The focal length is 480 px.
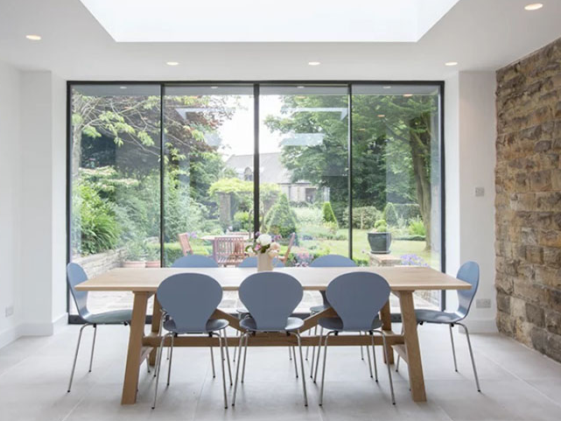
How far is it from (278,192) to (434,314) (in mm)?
2401

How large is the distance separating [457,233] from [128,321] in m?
3.50

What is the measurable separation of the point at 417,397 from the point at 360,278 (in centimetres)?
94

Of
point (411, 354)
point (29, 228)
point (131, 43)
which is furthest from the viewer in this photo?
point (29, 228)

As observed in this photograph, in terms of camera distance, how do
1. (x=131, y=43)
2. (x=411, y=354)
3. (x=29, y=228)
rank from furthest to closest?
1. (x=29, y=228)
2. (x=131, y=43)
3. (x=411, y=354)

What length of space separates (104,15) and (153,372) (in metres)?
2.91

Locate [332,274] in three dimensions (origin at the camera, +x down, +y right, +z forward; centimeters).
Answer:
(52, 42, 395)

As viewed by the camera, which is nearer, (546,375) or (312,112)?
(546,375)

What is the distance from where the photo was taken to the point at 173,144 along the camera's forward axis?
18.4ft

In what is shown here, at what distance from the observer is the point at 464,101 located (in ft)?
17.1

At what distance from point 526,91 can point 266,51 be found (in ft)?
8.20

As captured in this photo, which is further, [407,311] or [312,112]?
[312,112]

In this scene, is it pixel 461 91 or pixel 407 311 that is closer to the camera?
pixel 407 311

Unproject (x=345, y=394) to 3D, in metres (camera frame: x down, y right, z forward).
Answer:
(1.33, 0.47, 3.52)

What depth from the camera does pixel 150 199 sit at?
18.4ft

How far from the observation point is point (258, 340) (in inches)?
145

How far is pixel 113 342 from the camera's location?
479 centimetres

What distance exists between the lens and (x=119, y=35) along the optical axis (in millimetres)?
4140

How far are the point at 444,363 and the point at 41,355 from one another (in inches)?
141

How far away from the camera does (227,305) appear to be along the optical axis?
5.59 metres

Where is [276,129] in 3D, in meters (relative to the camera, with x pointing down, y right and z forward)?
(-0.94, -0.04, 5.63)

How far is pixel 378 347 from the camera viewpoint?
4.66m

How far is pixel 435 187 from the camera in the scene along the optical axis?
18.6 feet
